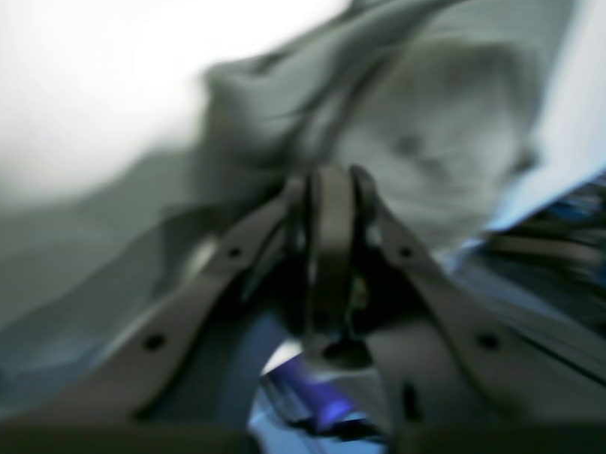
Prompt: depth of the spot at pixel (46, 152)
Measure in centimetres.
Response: About 13.8 cm.

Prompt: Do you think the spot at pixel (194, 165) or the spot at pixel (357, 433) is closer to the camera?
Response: The spot at pixel (194, 165).

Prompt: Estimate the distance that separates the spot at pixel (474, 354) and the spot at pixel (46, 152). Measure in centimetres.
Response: About 14.1 cm.

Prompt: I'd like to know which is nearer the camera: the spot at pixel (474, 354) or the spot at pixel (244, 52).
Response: The spot at pixel (474, 354).

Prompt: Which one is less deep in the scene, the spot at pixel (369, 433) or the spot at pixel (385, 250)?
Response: The spot at pixel (385, 250).

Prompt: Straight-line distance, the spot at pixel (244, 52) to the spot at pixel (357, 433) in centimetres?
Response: About 39.9 cm.

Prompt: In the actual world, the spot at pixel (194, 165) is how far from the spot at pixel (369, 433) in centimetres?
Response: About 36.9 cm.

